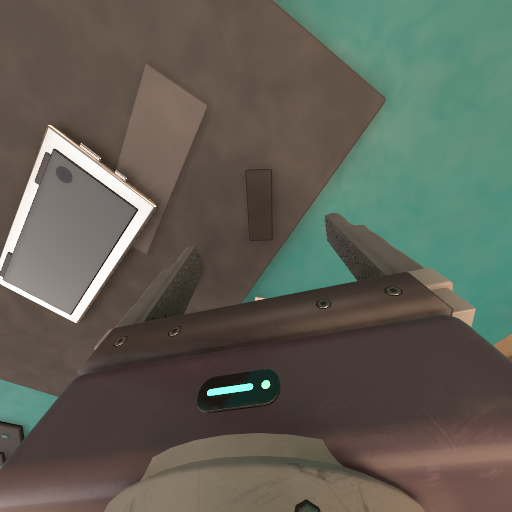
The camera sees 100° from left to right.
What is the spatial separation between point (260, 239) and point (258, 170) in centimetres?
7.7

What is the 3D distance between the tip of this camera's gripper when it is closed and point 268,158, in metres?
0.096

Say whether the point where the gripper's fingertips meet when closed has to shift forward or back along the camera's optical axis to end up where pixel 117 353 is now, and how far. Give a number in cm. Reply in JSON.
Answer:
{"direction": "back", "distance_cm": 11.5}

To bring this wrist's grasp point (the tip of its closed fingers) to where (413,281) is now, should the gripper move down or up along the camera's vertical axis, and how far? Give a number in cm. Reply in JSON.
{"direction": "down", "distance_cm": 1.9}

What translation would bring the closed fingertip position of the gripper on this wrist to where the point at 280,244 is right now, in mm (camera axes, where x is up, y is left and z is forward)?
(3, -25, 77)

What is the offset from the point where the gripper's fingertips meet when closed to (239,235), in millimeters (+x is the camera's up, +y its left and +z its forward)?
(14, 24, 73)

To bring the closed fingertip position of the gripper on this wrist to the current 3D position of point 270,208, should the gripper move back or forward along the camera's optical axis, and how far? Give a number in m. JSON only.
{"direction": "forward", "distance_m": 0.054}

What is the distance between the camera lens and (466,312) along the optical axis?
0.215 ft

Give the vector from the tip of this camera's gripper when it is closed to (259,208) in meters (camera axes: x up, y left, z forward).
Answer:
(0.042, 0.001, 0.054)

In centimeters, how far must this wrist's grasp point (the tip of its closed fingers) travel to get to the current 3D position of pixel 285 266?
11.1

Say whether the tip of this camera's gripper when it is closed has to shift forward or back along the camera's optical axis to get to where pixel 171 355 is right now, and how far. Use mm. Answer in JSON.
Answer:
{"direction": "back", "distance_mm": 122}

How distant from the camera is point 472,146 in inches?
8.73

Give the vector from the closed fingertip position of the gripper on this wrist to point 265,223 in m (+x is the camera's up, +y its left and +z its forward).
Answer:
(0.026, -0.006, 0.062)

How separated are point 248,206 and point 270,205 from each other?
0.080ft

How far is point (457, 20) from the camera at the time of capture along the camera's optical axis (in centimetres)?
18.0

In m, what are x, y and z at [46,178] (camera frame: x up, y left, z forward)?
(0.079, 0.213, 0.218)

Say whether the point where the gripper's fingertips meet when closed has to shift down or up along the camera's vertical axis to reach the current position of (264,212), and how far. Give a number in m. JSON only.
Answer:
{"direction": "up", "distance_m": 0.038}

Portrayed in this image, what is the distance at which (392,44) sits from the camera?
187mm

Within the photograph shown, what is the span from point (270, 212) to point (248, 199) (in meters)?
0.028

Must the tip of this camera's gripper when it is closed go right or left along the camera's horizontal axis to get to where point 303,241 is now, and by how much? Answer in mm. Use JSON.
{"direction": "right", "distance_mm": 56}
